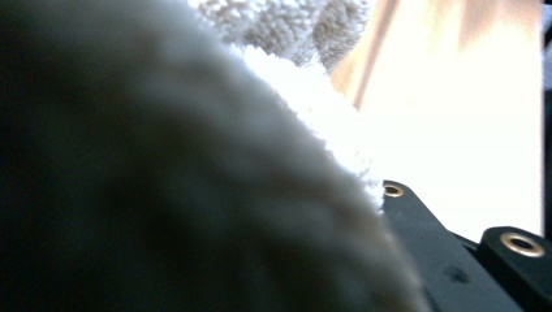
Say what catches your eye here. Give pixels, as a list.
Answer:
- sock [313, 117]

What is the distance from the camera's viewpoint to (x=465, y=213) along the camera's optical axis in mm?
114

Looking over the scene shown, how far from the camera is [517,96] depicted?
142 mm

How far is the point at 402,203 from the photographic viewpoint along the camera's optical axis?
0.08 meters

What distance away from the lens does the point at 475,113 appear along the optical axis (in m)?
0.14

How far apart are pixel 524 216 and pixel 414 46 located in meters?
0.10

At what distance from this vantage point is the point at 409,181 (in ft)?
0.40

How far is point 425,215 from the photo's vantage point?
7.4 centimetres

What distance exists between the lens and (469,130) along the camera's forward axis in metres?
0.13

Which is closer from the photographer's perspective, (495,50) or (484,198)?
(484,198)

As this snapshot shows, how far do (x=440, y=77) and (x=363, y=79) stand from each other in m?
0.04

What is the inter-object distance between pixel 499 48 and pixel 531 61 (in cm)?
1.7

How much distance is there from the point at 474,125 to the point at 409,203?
8.5 cm

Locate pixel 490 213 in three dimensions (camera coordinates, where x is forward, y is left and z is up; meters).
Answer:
(0.114, -0.087, -0.023)

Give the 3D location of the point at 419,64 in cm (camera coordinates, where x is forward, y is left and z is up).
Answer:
(15.6, -8.0, 5.1)

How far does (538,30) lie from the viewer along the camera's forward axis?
16.5 centimetres
